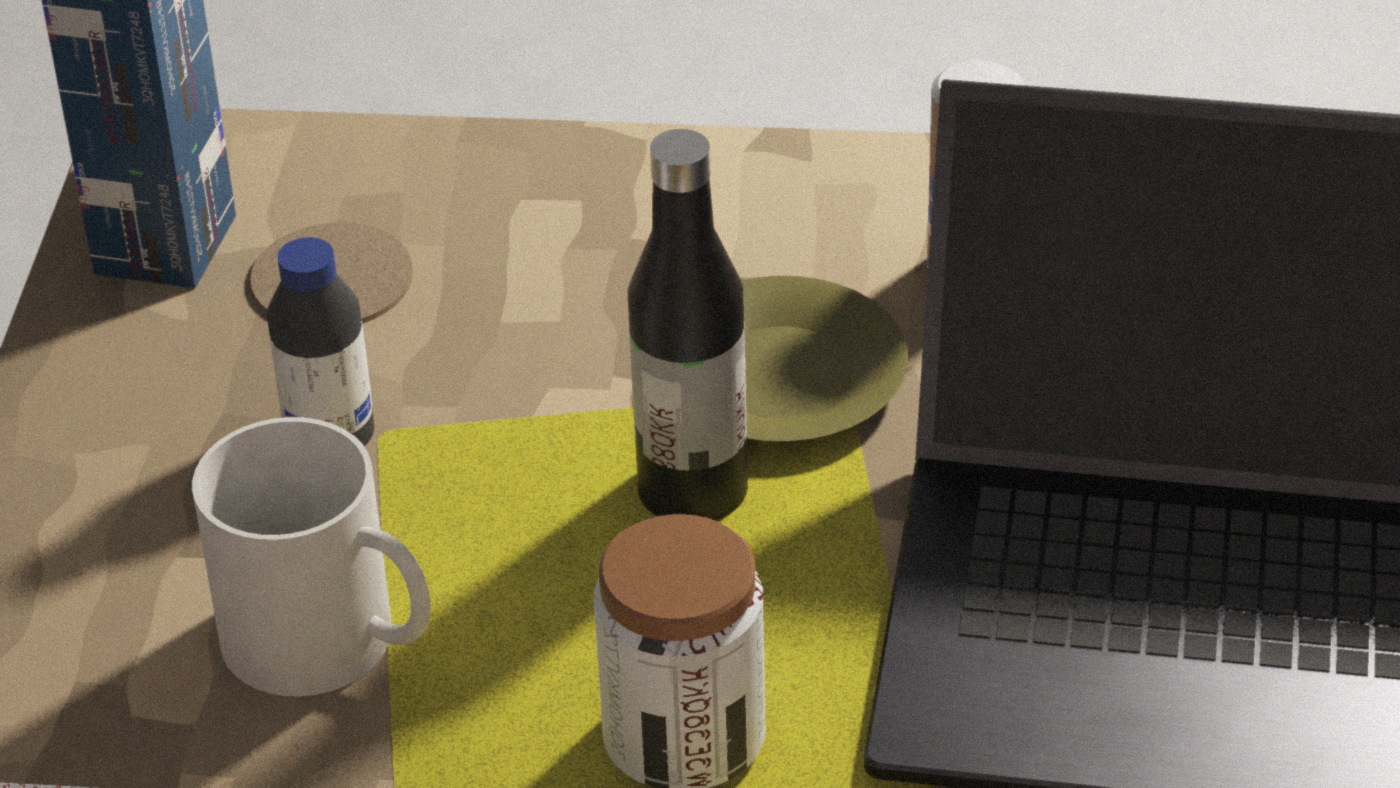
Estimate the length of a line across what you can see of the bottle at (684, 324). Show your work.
True size ≈ 5.9 cm
Endpoints: (629, 326), (743, 323)
Apparent size = √((743 − 629)² + (326 − 323)²) = 114 px
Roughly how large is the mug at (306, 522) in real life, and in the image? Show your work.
True size ≈ 14.0 cm
Endpoints: (288, 417), (336, 688)
Apparent size = √((336 − 288)² + (688 − 417)²) = 275 px
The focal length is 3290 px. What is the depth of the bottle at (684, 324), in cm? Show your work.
Depth = focal length × true size ÷ apparent size = 3290 × 5.9 ÷ 114 = 170.3 cm
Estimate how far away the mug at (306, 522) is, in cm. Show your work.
Depth = focal length × true size ÷ apparent size = 3290 × 14.0 ÷ 275 = 167.5 cm
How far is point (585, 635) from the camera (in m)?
1.702
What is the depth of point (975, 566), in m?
1.714
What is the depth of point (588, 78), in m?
3.099
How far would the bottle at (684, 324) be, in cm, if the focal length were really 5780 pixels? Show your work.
Depth = focal length × true size ÷ apparent size = 5780 × 5.9 ÷ 114 = 299.1 cm
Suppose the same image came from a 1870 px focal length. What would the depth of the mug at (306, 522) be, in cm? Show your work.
Depth = focal length × true size ÷ apparent size = 1870 × 14.0 ÷ 275 = 95.2 cm
